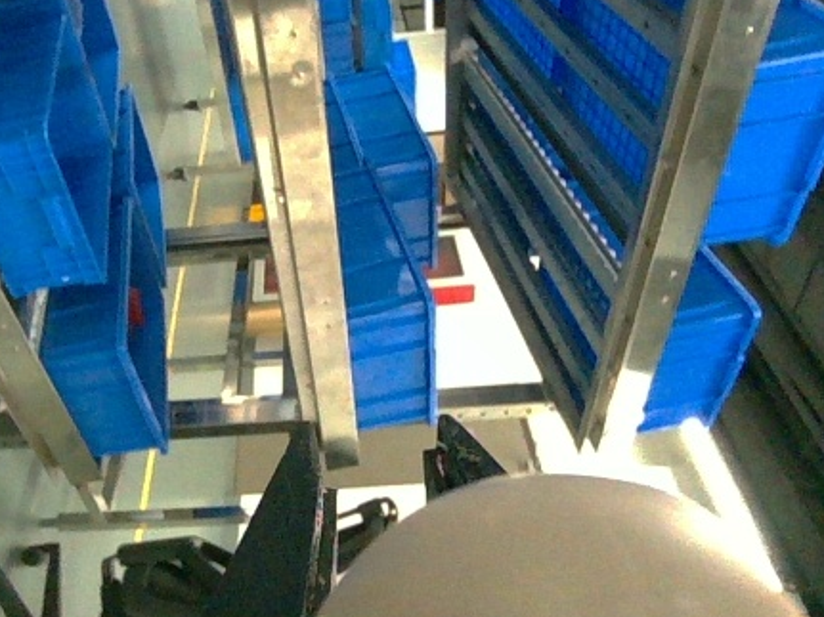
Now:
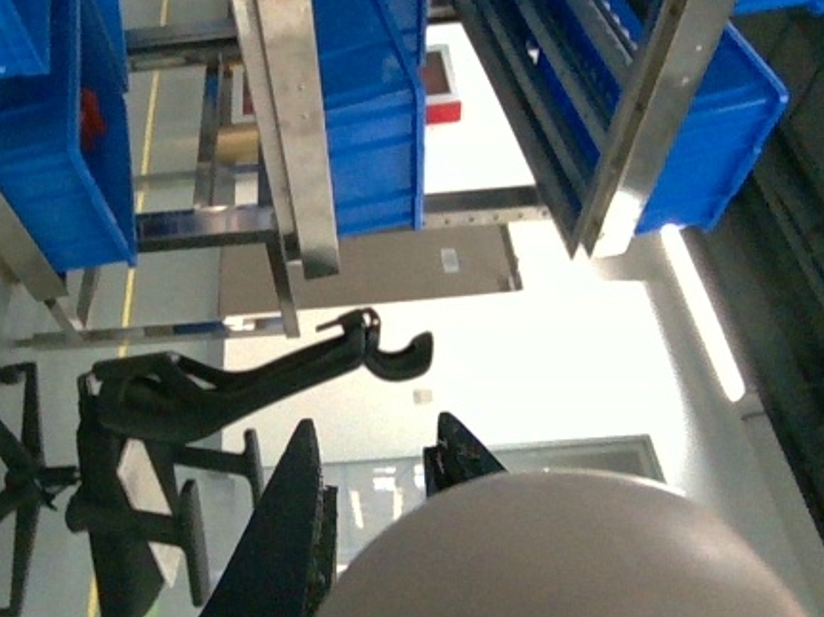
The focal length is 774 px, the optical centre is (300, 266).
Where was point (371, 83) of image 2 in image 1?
[389, 295]
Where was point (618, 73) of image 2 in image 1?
[607, 288]
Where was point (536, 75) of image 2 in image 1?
[537, 280]
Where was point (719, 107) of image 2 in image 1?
[701, 320]
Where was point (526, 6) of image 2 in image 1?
[525, 220]
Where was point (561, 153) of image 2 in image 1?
[563, 354]
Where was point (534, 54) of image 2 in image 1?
[535, 261]
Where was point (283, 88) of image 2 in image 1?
[311, 300]
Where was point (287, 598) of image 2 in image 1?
on the gripper
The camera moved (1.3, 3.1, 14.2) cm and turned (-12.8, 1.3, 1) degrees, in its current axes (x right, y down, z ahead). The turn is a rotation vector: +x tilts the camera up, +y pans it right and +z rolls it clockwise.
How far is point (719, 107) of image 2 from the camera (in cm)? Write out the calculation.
Same point in image 1: (701, 320)
Lens distortion: small
Corrected for the turn = (701, 320) rotated by (12.8, -1.3, -1) degrees = (682, 140)
Disparity in x = 682 - 719 = -37 px
Pixels from centre = 682 - 300 = 382 px
Depth = (focal length · move right - pixels from centre · move ahead) / disparity = (774 · 1.3 - 382 · 14.2) / (-37) = (1006.2 - 5424.4) / (-37) = -4418.2 / (-37) = 119.4 cm
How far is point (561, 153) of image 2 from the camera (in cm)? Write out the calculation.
Same point in image 1: (563, 354)
Lens distortion: small
Corrected for the turn = (563, 354) rotated by (12.8, -1.3, -1) degrees = (544, 176)
Disparity in y = 176 - 153 = 23 px
Pixels from centre = 176 - 266 = -90 px
Depth = (focal length · move down - pixels from centre · move ahead) / disparity = (774 · 3.1 - (-90) · 14.2) / 23 = (2399.4 - (-1278)) / 23 = 3677.4 / 23 = 159.9 cm
